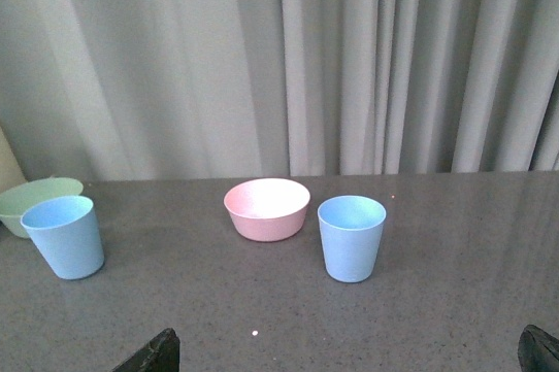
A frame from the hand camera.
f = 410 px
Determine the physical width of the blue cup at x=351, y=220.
I'd say 64 millimetres.
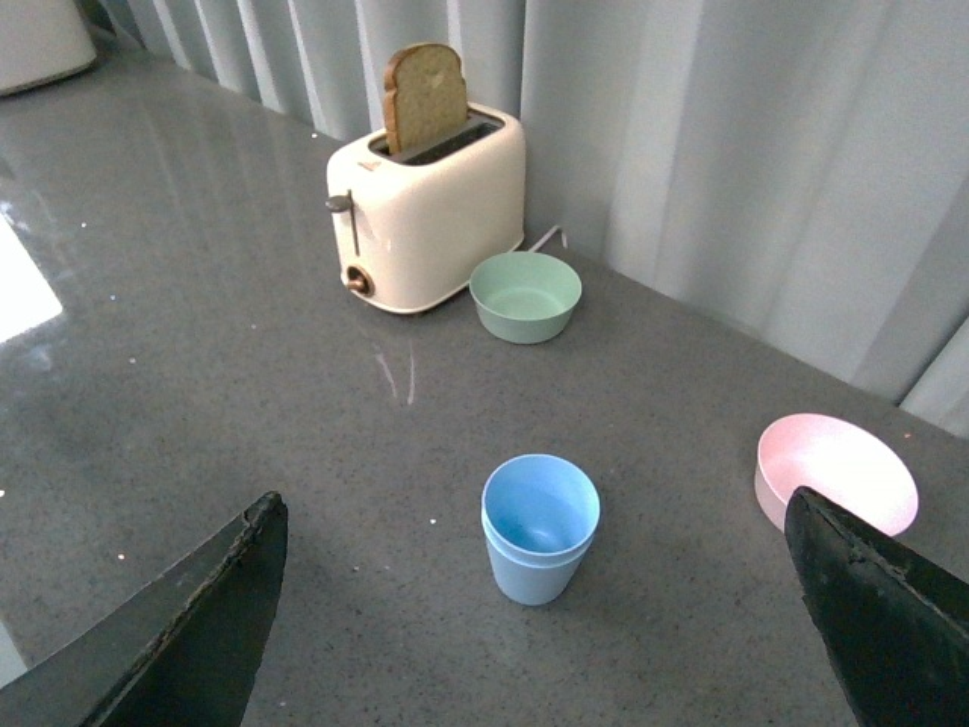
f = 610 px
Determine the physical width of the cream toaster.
I'd say 221 millimetres.
